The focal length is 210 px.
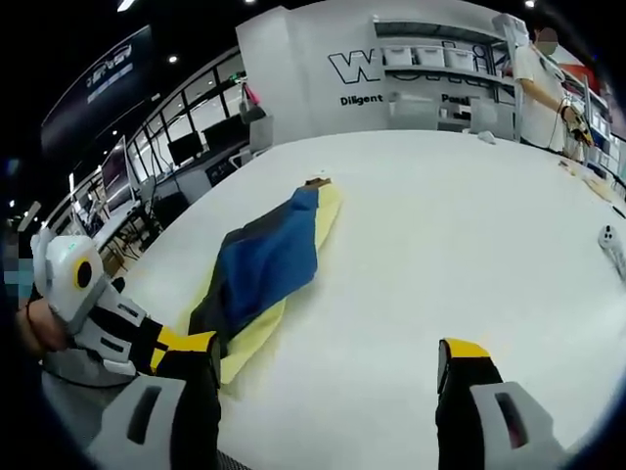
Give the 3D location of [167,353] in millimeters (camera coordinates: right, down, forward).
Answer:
(-70, 48, 63)

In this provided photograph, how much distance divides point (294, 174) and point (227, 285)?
461 mm

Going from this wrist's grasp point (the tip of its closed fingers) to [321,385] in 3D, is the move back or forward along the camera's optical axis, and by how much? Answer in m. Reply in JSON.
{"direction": "forward", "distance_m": 0.023}

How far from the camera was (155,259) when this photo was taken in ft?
1.286

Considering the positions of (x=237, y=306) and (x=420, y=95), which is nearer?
(x=237, y=306)

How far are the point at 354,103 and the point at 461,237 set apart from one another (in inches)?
102.99

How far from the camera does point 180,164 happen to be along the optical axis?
225.1 centimetres

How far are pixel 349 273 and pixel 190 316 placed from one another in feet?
0.704

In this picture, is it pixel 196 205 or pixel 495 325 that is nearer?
pixel 495 325

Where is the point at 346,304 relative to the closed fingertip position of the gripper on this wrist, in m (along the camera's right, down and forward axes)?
(0.012, 0.008, 0.088)

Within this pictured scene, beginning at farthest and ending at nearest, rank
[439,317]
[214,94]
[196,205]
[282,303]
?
[214,94] → [196,205] → [282,303] → [439,317]

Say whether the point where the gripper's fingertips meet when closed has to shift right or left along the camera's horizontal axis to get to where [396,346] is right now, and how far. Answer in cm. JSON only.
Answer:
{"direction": "right", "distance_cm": 5.4}

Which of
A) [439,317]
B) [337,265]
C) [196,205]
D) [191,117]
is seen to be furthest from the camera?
[191,117]

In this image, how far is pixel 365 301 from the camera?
21.3cm

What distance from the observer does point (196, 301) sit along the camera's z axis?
258 mm

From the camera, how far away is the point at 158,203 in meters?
2.017

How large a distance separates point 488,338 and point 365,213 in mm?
264

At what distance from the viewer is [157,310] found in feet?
0.837

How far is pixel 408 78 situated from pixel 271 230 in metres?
2.690

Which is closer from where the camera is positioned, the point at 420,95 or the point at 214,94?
the point at 420,95

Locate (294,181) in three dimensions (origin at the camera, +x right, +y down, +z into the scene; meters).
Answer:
(-0.082, -0.171, 0.534)

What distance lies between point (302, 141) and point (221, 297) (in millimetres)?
1040

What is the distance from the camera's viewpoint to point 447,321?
0.169m

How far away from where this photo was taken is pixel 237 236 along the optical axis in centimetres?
34.0

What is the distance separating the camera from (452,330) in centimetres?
16.0

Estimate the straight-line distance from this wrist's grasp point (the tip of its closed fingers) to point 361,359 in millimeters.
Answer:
63

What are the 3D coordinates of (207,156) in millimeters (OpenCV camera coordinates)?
(-1519, -1152, 2181)
